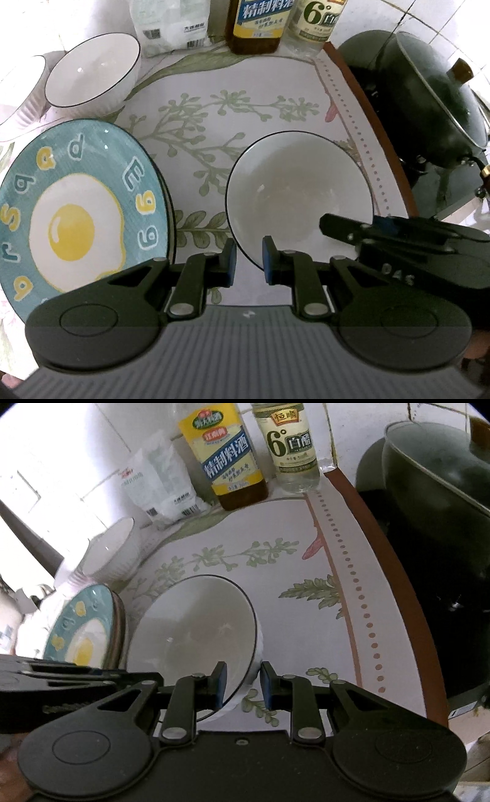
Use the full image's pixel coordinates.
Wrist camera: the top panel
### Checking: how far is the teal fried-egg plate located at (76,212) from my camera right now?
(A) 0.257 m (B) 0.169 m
(B) 0.169 m

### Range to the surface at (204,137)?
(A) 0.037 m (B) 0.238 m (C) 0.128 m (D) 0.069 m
(B) 0.238 m

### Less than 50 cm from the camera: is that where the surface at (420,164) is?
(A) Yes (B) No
(A) Yes

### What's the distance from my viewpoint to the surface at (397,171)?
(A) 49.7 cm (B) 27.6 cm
(B) 27.6 cm

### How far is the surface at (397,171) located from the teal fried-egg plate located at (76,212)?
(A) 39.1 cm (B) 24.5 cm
(A) 39.1 cm

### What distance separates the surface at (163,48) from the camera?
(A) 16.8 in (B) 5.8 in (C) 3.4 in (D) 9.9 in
(D) 9.9 in

